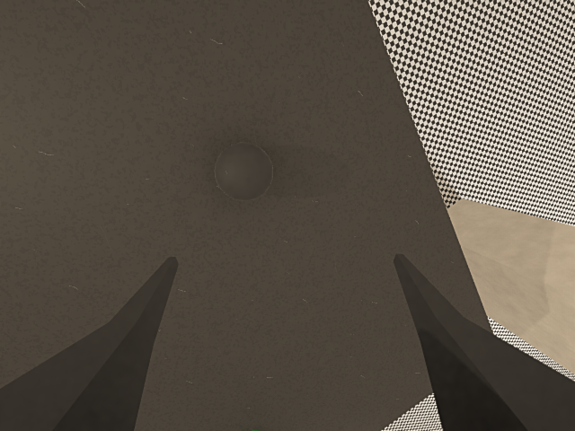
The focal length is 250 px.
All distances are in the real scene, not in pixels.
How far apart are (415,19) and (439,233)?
1077mm

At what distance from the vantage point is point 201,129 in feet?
0.984

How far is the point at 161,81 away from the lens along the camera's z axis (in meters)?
0.278

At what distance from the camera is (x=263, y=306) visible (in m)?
0.388

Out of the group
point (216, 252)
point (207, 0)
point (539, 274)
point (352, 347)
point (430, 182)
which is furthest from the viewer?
point (539, 274)

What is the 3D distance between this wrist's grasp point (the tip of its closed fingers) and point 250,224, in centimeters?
25.3

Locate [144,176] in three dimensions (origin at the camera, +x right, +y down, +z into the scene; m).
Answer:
(-0.170, -0.046, 0.300)

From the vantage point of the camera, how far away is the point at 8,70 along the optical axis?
24.7 cm

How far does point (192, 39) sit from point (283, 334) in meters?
0.419

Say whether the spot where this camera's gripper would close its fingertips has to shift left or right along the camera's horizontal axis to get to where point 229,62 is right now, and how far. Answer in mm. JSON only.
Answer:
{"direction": "left", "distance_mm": 65}

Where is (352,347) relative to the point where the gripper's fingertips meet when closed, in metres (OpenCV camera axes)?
(0.117, 0.221, 0.356)

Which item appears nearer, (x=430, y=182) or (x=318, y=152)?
(x=318, y=152)

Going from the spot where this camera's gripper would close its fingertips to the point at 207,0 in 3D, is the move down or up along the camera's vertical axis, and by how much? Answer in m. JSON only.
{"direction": "up", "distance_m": 0.244}

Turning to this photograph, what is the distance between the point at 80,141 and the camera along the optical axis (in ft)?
0.906

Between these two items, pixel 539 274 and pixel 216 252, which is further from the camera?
pixel 539 274

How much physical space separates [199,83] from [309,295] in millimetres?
328

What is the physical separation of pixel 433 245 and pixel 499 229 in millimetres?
916

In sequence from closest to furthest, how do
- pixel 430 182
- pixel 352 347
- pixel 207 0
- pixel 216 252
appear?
pixel 207 0
pixel 216 252
pixel 430 182
pixel 352 347

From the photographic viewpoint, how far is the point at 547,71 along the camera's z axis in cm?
125.8

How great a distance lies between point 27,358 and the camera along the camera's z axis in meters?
0.328

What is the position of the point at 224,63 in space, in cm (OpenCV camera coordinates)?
(-7.2, -17.2, 28.6)

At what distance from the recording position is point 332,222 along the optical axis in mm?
374

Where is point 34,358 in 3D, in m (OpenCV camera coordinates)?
(-0.330, 0.187, 0.330)

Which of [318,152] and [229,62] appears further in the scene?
[318,152]

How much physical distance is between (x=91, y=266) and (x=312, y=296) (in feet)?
0.997

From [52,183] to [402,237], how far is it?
1.544 feet

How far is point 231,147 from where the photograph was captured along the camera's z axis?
0.270 metres
